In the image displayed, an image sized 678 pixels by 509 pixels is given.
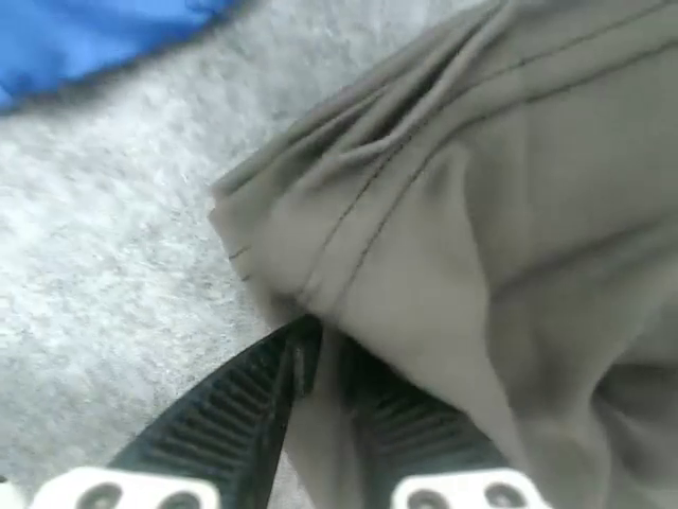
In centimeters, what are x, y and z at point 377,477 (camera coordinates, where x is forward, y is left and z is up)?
(8.1, -0.5, -3.8)

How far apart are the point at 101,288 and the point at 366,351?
0.082m

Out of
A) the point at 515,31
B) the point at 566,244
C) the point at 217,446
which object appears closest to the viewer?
the point at 217,446

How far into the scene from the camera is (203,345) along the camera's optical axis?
15.1 cm

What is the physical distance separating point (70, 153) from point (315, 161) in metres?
0.065

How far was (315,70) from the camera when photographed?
0.117 m

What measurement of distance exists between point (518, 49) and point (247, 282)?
0.309ft

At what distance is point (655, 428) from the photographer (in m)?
0.152

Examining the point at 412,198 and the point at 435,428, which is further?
the point at 412,198

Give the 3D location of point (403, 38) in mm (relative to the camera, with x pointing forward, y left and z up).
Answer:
(113, -13, 51)

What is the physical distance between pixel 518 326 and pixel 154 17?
125 millimetres

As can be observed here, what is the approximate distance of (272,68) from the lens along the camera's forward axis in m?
0.117

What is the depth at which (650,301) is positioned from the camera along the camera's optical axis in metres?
0.133

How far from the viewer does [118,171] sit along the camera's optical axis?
0.128 m

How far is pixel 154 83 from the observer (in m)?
0.118

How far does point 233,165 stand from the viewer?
0.126m

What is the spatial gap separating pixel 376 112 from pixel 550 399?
0.103m

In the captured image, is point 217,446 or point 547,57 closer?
point 217,446

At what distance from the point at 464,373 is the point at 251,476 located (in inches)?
2.16

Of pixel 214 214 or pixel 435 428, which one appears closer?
pixel 435 428

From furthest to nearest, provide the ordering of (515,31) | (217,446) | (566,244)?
(566,244) → (515,31) → (217,446)

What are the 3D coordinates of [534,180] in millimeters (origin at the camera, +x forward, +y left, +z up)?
(125, -48, 19)

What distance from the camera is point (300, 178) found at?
12.0 centimetres
